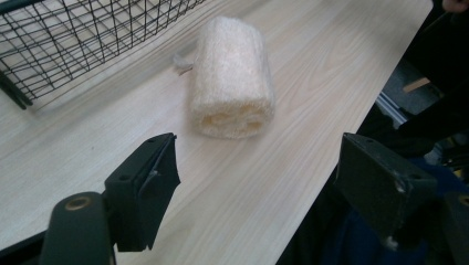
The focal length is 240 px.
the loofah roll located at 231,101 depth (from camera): 0.151 metres
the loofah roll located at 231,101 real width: 0.055 metres
